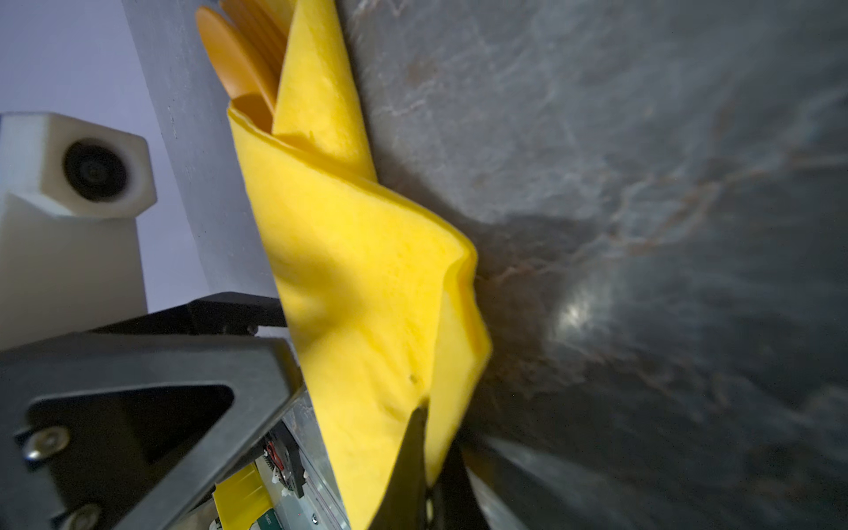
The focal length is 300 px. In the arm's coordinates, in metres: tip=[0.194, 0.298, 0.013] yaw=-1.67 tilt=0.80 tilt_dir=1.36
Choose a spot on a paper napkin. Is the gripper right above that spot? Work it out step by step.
Paper napkin: at (367, 285)
Where the gripper would land: (435, 414)
Offset right in the picture ≈ -0.019 m
Offset up in the picture ≈ 0.042 m
Picture right, in the arm's axes = (cos(yaw), sin(yaw)) = (cos(-1.67), sin(-1.67)) = (-0.099, -0.995)
Picture up, in the arm's axes = (-sin(yaw), cos(yaw)) = (0.995, -0.099)
Move = offset right × picture right + offset up × picture up = -0.019 × (-0.099, -0.995) + 0.042 × (0.995, -0.099) = (0.044, 0.015) m
Goal = tip + move = (0.194, 0.298) + (0.044, 0.015) = (0.238, 0.313) m
Length of the move = √(0.044² + 0.015²) = 0.046 m
Lined up (within 0.02 m)? 0.046 ≥ 0.02, so no
